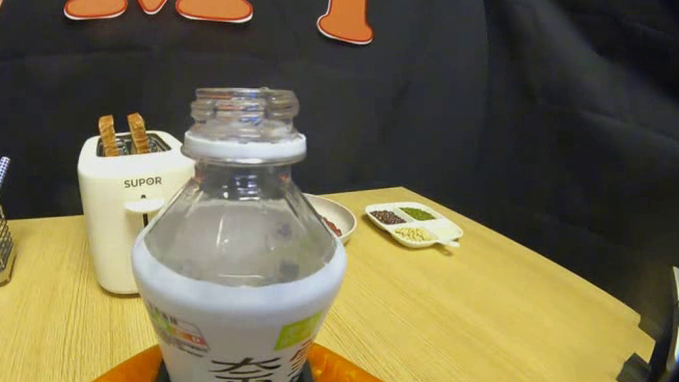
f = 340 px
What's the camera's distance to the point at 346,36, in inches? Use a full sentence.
From the lens, the point at 346,36 is about 26in away.
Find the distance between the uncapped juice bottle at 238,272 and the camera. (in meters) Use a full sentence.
The distance between the lens and the uncapped juice bottle at 238,272 is 0.07m.
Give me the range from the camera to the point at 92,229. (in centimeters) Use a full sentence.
The distance between the lens and the point at 92,229 is 23cm.
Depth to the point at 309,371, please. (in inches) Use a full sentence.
Seen from the camera, the point at 309,371 lies at a depth of 4in.
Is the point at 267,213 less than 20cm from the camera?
yes
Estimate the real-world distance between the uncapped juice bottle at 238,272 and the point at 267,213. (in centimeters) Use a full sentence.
From the uncapped juice bottle at 238,272 to the point at 267,213 it is 2cm.
